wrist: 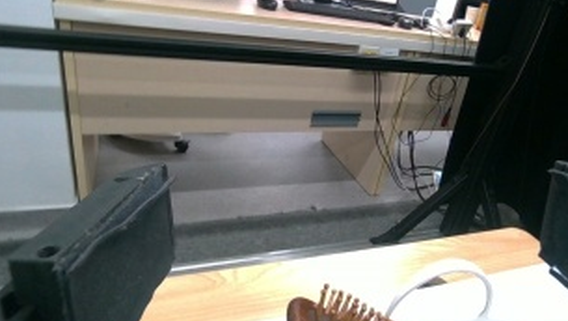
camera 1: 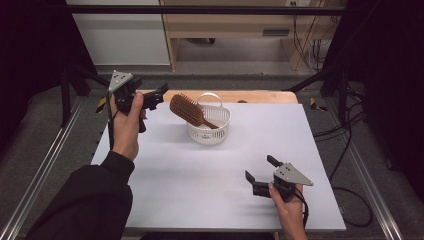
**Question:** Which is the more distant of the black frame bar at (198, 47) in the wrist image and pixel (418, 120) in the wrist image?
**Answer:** Pixel (418, 120) in the wrist image

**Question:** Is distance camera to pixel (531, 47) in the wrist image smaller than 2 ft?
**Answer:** No

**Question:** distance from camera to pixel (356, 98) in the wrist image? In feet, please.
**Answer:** 5.1 ft

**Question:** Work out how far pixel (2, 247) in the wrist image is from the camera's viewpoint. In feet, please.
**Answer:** 4.1 ft

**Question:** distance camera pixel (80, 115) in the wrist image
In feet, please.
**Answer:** 4.2 ft

